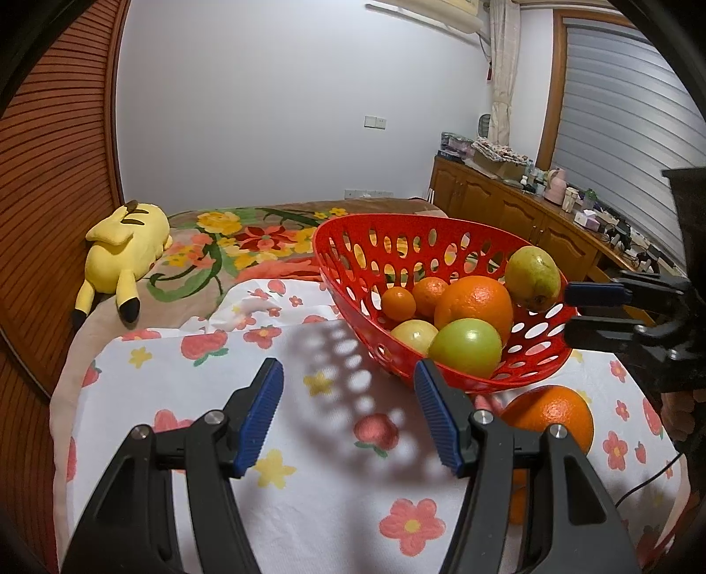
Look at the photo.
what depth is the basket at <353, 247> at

about 27.0 cm

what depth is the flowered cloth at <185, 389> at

about 18.6 cm

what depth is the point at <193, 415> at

about 17.0 cm

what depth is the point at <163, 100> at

about 111.0 cm

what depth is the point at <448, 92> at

about 166.4 cm

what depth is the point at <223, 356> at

about 22.1 cm

